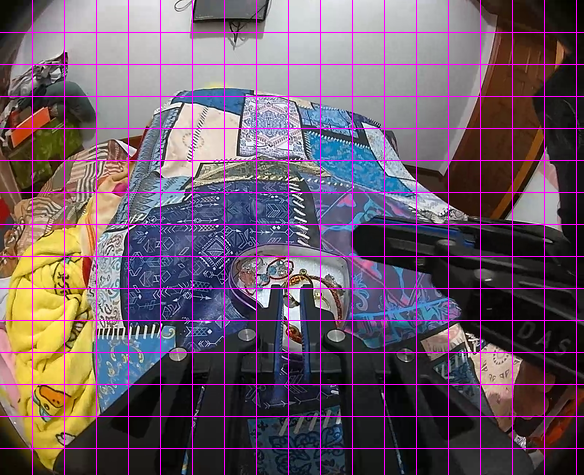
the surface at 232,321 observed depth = 16.6cm
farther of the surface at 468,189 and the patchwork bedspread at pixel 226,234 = the surface at 468,189
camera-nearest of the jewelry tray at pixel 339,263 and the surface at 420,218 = the jewelry tray at pixel 339,263
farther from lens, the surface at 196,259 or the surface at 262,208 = the surface at 262,208
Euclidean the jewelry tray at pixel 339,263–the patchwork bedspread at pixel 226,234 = 10.8cm
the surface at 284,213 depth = 24.5cm
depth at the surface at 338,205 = 26.6cm
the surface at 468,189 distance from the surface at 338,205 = 198.7cm
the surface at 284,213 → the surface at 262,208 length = 2.5cm
